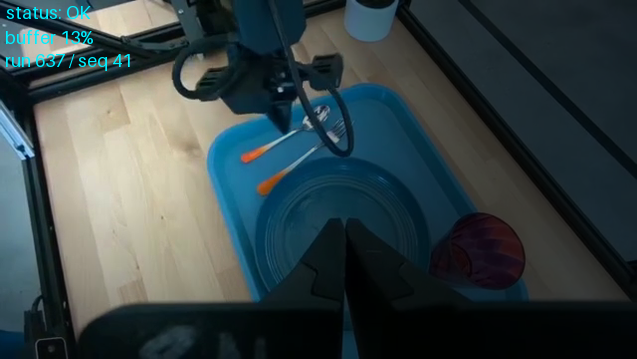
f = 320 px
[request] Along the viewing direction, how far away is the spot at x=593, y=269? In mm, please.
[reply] 472 millimeters
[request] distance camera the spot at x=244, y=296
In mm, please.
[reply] 440 millimeters
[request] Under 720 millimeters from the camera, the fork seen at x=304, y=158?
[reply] yep
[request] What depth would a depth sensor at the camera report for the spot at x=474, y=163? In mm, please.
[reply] 543 millimeters
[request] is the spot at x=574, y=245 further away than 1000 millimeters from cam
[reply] nope
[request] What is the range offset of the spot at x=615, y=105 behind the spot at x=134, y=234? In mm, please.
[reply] 1231 millimeters
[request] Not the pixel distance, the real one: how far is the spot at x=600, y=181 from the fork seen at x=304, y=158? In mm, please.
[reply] 1684 millimeters
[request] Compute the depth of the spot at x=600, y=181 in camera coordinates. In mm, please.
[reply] 1519 millimeters
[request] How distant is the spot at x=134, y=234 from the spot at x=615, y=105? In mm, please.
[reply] 2273 millimeters
